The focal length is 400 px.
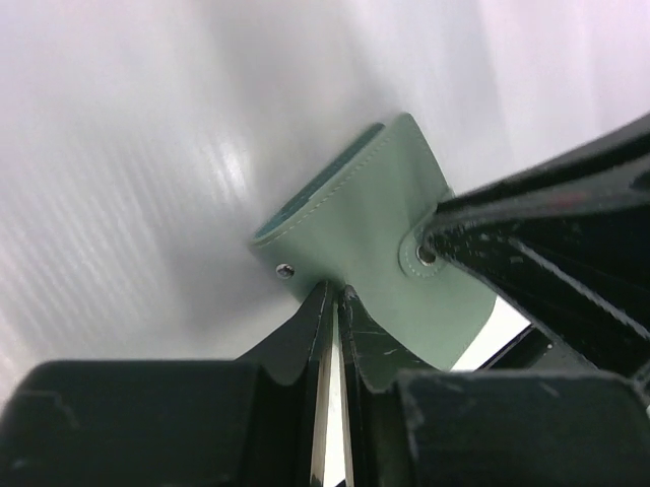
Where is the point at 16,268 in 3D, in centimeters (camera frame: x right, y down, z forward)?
(-8.7, 0.7, 10.9)

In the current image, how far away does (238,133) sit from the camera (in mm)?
136

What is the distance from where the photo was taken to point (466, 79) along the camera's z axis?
18.7 centimetres

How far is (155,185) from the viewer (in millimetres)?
125

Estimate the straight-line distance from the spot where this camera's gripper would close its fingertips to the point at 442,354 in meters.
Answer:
0.07

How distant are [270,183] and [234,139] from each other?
20 mm

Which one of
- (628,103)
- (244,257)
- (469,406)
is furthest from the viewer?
(628,103)

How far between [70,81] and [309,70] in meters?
0.08

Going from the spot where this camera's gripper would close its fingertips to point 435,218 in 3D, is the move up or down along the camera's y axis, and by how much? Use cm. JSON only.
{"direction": "up", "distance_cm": 2.9}

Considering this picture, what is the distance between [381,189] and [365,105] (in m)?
0.04

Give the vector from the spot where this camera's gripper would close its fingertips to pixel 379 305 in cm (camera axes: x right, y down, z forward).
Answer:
(1.9, 0.6, 1.4)

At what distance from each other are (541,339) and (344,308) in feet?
0.58

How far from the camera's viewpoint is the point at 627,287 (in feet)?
0.36

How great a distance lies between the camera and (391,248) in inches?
6.35

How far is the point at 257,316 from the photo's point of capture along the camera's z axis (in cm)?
14.5

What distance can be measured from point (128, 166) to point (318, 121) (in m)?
0.07

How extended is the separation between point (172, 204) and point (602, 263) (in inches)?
5.15

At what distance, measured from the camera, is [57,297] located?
11.4 cm

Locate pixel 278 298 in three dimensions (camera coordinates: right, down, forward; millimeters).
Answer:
(-19, 20, 149)

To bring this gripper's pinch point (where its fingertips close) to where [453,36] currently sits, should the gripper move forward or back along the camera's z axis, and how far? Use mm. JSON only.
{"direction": "forward", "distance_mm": 32}

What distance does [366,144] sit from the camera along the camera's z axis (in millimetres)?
153

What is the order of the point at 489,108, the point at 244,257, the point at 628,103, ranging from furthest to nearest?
1. the point at 628,103
2. the point at 489,108
3. the point at 244,257

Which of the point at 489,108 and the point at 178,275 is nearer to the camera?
the point at 178,275

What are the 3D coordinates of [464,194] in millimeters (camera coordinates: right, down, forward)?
(52, -19, 152)

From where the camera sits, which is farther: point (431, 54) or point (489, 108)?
point (489, 108)

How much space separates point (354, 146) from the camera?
155 mm
